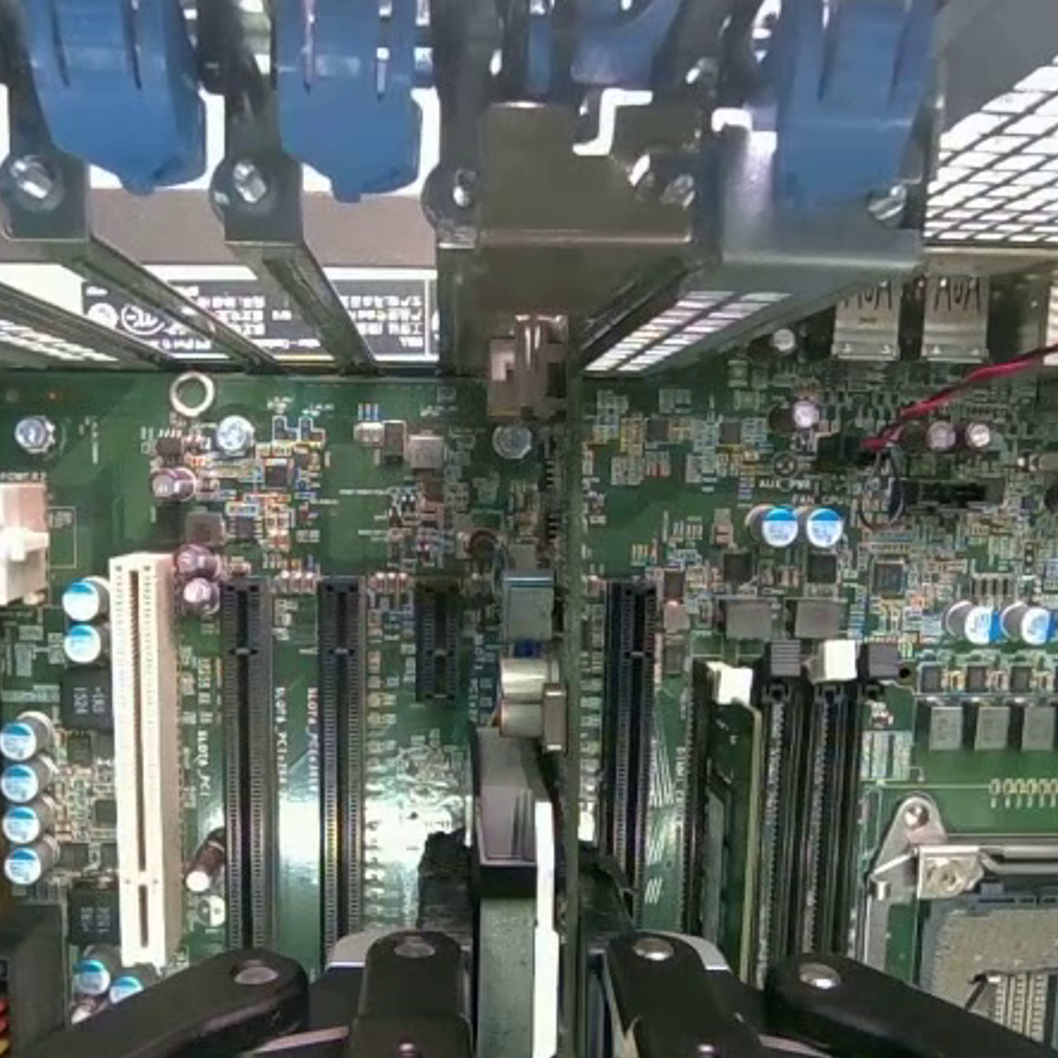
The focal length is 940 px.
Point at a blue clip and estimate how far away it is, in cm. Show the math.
Pixel: (347, 82)
Opposite edges: (278, 101), (414, 101)
Apparent span = 414 - 278 = 136 px
Real span ~ 1.1 cm
Distance from the camera = focal length * real span / apparent span = 940 * 1.1 / 136 = 7.6 cm
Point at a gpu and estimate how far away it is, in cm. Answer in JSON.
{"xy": [512, 944], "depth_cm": 13.0}
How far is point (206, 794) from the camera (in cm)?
20.5
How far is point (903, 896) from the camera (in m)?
0.21
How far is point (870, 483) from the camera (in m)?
0.20
